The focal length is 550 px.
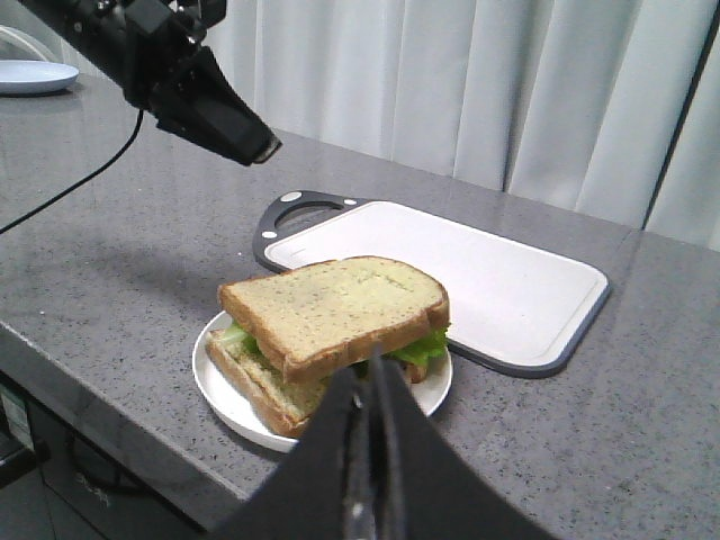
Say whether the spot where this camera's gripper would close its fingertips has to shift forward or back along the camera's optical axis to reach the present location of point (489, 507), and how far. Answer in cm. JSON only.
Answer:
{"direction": "back", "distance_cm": 5.1}

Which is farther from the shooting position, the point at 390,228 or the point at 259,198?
the point at 259,198

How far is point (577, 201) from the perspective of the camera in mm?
780

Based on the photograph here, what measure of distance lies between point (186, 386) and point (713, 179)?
0.652 meters

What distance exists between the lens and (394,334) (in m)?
0.348

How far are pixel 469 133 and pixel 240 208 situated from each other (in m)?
0.365

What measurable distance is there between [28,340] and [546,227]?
0.581 metres

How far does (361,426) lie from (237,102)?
1.065 ft

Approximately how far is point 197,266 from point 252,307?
198mm

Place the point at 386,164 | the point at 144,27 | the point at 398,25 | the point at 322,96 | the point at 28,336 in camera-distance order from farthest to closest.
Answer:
the point at 322,96, the point at 386,164, the point at 398,25, the point at 28,336, the point at 144,27

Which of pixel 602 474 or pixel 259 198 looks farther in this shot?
pixel 259 198

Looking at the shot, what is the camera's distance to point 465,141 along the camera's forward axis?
83.4 cm

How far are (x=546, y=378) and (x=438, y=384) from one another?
9.5cm

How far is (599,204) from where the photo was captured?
30.06 inches

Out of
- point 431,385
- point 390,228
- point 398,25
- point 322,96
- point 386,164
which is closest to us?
point 431,385

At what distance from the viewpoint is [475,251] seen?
61.5 cm

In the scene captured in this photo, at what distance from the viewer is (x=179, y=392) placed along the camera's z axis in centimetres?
37.7

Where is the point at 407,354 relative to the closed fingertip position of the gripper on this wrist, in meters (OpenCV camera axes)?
(0.031, 0.034, 0.254)

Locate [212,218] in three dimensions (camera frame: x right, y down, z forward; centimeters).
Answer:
(-16.8, -4.4, 64.5)

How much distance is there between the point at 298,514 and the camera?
6.5 cm

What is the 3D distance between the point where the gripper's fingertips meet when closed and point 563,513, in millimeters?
257

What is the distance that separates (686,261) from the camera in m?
0.659

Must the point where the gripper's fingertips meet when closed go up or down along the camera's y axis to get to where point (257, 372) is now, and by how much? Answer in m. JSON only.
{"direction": "down", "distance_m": 0.044}

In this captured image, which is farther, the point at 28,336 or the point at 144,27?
the point at 28,336

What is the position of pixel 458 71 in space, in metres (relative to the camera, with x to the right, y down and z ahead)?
(0.148, -0.269, 0.807)

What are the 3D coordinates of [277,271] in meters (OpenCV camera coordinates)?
(-0.078, 0.014, 0.542)

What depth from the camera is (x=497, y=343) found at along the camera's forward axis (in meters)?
0.451
